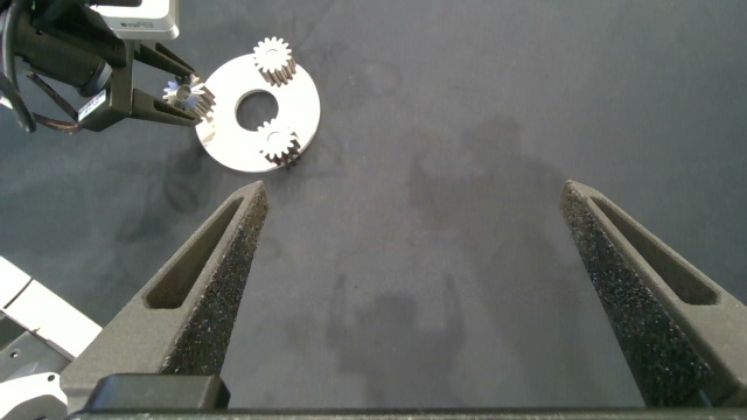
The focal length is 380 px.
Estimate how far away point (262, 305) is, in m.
0.381
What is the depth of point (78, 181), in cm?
41.5
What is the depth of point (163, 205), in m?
0.405
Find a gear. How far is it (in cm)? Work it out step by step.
Position in the image: (273, 60)
Edges: (257, 67), (291, 56)
Size in the image = √((291 - 257)² + (67 - 56)²) = 36 px
Real size ≈ 3.8 cm
Distance = focal length · real size / size in the image = 380 · 3.8 / 36 = 40.1 cm
